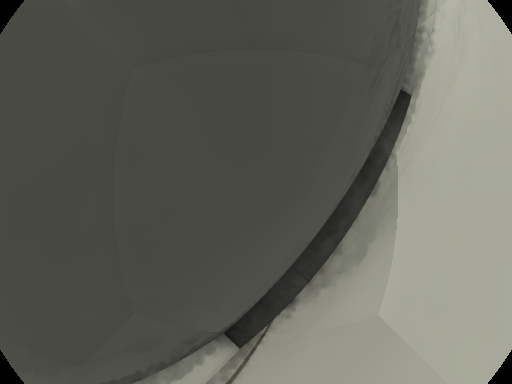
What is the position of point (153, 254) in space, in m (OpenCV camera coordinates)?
(-0.054, 0.033, 0.080)

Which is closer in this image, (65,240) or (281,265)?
(65,240)

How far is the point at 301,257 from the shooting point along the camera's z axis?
3.532ft

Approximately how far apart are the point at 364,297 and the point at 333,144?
0.21 meters

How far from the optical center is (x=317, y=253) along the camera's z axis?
3.480ft

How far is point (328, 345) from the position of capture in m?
0.16

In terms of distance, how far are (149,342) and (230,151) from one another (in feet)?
0.82

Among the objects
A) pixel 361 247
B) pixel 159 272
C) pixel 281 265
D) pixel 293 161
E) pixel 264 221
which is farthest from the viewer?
pixel 281 265

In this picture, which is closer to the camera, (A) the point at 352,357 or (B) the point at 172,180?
(B) the point at 172,180

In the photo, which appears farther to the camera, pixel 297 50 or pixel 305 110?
pixel 305 110

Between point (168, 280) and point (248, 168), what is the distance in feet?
0.31

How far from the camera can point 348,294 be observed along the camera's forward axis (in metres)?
0.26

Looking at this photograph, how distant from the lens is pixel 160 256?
86mm

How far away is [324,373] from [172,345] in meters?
0.28

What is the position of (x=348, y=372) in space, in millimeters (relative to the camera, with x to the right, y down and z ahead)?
(79, 154, 84)

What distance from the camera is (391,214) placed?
0.33 meters

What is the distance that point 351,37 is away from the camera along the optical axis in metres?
0.10

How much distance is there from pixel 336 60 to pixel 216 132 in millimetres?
113

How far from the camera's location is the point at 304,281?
100.9cm

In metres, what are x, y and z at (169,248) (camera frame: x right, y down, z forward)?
(-0.047, 0.031, 0.088)

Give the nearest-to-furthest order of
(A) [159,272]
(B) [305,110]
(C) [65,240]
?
(C) [65,240], (A) [159,272], (B) [305,110]

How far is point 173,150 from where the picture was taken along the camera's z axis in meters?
0.06

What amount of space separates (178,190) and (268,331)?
0.90 meters
